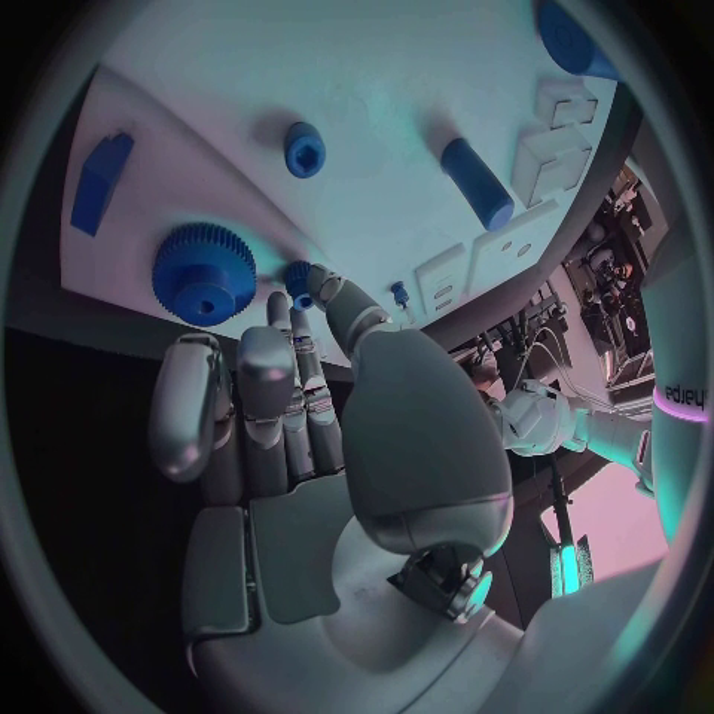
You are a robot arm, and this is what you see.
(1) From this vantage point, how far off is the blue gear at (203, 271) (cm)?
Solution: 7.9 cm.
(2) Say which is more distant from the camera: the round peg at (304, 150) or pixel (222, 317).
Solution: Pixel (222, 317).
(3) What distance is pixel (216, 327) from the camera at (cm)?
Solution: 14.4 cm.
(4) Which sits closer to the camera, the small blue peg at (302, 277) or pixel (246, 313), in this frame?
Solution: The small blue peg at (302, 277).
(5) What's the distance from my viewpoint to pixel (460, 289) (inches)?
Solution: 9.0 in.
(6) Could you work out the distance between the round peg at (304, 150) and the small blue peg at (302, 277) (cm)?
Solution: 7.1 cm.
